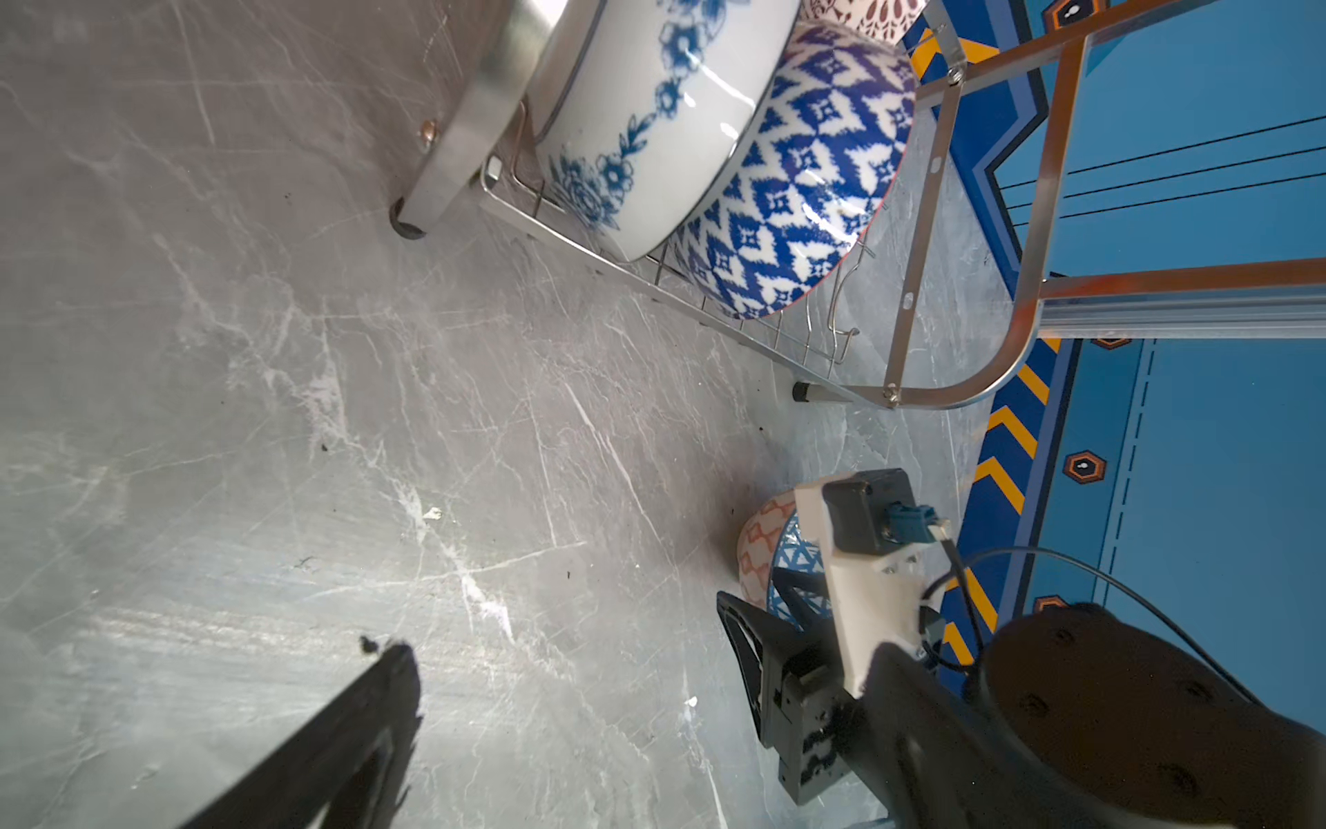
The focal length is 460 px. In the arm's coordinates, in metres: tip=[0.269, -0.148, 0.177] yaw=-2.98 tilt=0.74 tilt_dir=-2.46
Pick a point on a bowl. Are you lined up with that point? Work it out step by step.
Bowl: at (775, 231)
Going straight down, the gripper lands at: (425, 486)
Gap right in the image ≈ 0.092 m
Gap up in the image ≈ 0.100 m
Image right, in the arm's axes = (cos(yaw), sin(yaw)) = (cos(-2.98), sin(-2.98)) = (-0.987, -0.161)
Image up, in the arm's axes = (-sin(yaw), cos(yaw)) = (0.161, -0.987)
Move = gap right × image right + gap up × image up = 0.092 × (-0.987, -0.161) + 0.100 × (0.161, -0.987) = (-0.075, -0.114) m
Target = tip + move = (0.269, -0.148) + (-0.075, -0.114) = (0.194, -0.262) m
Distance to move = √((-0.075)² + (-0.114)²) = 0.136 m
Lined up (within 0.02 m)? 0.136 ≥ 0.02, so no
